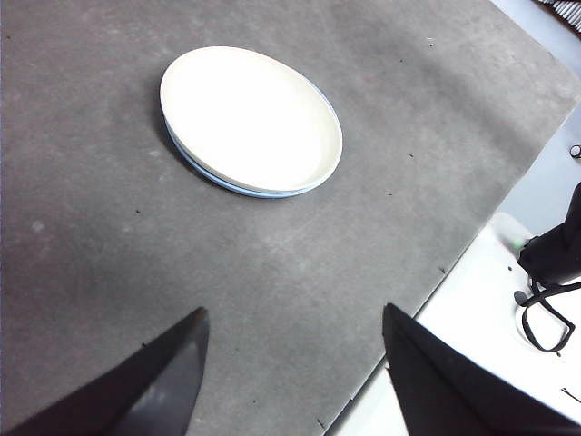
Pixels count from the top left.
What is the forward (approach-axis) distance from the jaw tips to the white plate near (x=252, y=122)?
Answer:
381 millimeters.
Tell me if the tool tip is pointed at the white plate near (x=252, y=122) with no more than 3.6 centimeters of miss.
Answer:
No.
